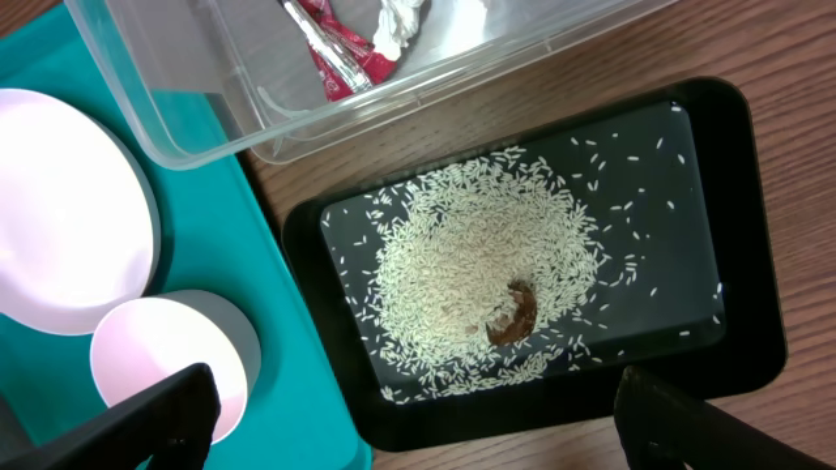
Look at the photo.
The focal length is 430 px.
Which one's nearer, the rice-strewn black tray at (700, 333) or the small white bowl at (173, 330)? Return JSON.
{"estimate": "rice-strewn black tray"}
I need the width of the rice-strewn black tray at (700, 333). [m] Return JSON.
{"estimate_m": 0.189}
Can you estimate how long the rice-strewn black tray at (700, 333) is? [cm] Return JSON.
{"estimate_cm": 27.4}
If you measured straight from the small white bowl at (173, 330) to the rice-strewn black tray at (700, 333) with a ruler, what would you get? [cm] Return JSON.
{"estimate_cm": 38.6}
